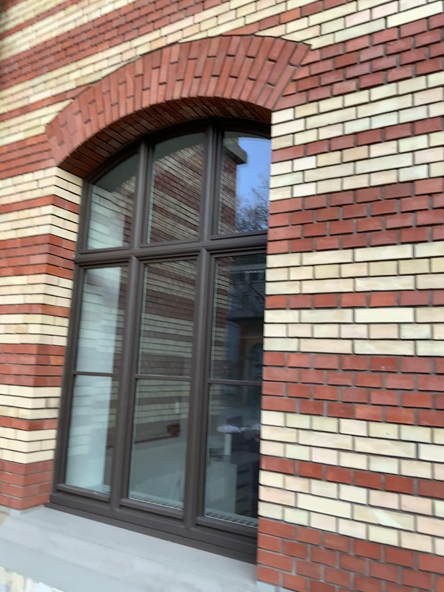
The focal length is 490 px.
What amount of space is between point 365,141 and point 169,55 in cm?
148

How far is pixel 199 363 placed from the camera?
2920 mm

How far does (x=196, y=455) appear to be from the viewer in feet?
9.32

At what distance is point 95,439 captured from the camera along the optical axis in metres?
3.82

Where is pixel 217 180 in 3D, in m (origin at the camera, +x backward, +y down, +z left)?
(-3.08, -0.68, 0.02)

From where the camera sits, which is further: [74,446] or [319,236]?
[74,446]

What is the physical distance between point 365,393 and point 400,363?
20cm

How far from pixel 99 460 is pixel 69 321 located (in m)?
1.14

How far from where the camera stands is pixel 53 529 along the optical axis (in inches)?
116

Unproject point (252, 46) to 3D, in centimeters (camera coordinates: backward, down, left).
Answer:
(-276, -137, -17)

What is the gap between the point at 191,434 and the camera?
2865 millimetres

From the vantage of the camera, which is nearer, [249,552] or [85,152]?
[249,552]

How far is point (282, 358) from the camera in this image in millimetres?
2381

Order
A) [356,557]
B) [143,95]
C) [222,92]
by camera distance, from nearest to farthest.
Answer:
[356,557] < [222,92] < [143,95]

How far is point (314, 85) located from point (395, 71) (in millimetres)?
399

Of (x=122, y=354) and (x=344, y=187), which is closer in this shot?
(x=344, y=187)

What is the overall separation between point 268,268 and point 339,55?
1127mm

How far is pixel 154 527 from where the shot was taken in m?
2.82

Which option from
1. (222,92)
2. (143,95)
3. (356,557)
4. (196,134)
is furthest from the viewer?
(196,134)

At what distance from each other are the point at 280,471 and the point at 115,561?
1069 millimetres

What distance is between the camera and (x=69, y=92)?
11.6 feet

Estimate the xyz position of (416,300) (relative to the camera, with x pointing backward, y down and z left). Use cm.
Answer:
(-210, 5, -83)

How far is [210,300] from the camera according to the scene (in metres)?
2.97
